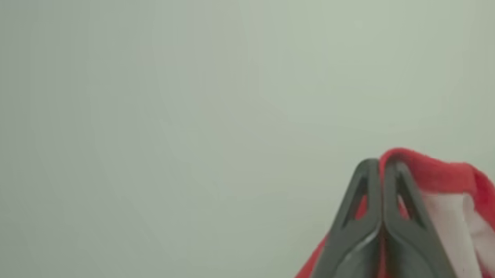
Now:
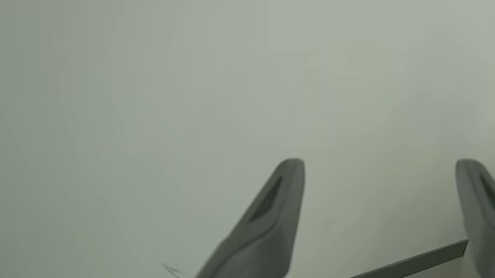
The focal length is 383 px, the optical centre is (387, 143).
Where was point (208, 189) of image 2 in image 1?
out of view
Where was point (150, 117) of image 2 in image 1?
out of view
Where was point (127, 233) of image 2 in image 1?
out of view
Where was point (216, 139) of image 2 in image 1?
out of view
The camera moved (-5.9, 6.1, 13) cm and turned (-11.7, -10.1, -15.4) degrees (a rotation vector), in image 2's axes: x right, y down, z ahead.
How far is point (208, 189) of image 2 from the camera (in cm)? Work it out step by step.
Same point in image 1: out of view, so can't triangulate
Depth by eye ≈ 59.5 cm
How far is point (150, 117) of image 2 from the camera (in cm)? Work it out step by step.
Same point in image 1: out of view, so can't triangulate
Depth by eye ≈ 52.2 cm
